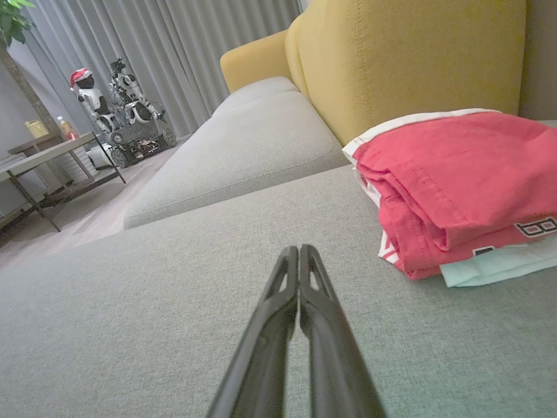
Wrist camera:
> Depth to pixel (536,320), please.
145 millimetres
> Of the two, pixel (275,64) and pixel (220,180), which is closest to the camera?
pixel (220,180)
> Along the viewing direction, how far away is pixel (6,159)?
2393 millimetres
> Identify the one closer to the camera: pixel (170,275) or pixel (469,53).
pixel (170,275)
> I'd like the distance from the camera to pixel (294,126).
801 millimetres
